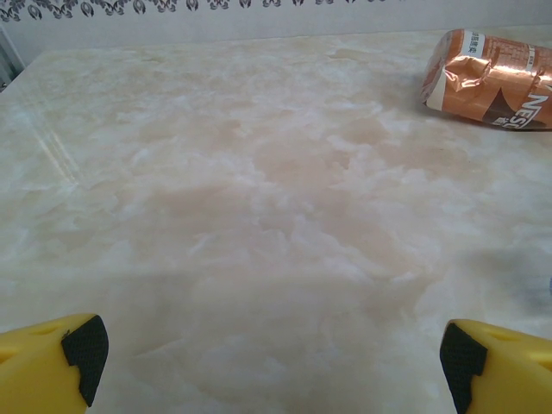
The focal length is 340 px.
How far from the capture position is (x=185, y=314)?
0.175m

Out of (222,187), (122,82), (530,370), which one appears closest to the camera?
(530,370)

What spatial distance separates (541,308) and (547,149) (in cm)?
14.2

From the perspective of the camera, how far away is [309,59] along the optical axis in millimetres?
365

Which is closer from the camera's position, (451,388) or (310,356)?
(451,388)

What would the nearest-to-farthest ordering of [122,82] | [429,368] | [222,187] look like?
1. [429,368]
2. [222,187]
3. [122,82]

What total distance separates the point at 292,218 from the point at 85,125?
0.695 ft

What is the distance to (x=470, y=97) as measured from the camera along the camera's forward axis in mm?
244

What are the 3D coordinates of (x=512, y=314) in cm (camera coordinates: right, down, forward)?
(12.1, 5.2, 16.7)

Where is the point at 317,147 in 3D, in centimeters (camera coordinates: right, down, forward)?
(3.7, -4.9, 26.3)

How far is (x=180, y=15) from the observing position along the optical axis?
1.274ft

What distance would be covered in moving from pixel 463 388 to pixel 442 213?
148mm

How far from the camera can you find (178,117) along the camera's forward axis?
299 mm

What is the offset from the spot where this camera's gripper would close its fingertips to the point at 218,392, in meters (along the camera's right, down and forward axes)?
(-0.024, 0.046, 0.055)

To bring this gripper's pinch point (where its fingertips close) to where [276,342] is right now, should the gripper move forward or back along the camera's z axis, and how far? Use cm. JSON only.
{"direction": "forward", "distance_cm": 6.9}

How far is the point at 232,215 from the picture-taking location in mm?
219

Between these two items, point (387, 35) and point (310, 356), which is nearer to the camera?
point (310, 356)

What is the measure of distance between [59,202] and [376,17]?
38.5 cm

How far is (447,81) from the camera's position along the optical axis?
9.54 inches

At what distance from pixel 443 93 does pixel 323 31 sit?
0.692ft

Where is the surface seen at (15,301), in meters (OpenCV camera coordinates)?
(-0.140, 0.050, 0.183)

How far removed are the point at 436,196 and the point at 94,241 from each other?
0.726ft

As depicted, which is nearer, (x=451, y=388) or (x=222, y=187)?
(x=451, y=388)

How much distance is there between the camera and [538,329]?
162 millimetres

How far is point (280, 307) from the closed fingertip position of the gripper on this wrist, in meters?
0.083

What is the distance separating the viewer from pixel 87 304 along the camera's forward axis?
7.10 inches

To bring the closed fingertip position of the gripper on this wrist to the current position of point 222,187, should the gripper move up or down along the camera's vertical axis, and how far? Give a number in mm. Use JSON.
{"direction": "up", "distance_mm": 50}
